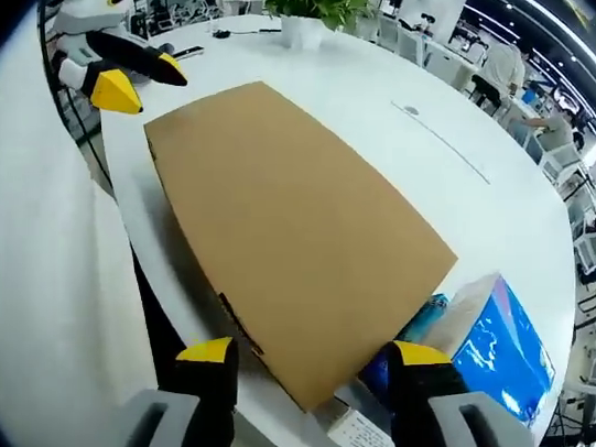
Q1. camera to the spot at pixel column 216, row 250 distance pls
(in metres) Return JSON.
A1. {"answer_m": 0.143}

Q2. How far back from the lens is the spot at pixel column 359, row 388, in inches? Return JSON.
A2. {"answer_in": 7.0}

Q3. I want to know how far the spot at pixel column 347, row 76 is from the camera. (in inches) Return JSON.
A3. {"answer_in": 20.6}

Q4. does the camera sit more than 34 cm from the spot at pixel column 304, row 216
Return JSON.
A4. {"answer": false}

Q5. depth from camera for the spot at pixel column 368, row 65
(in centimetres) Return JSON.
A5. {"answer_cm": 61.7}

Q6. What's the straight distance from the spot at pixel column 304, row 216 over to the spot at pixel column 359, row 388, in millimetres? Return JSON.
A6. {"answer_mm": 172}

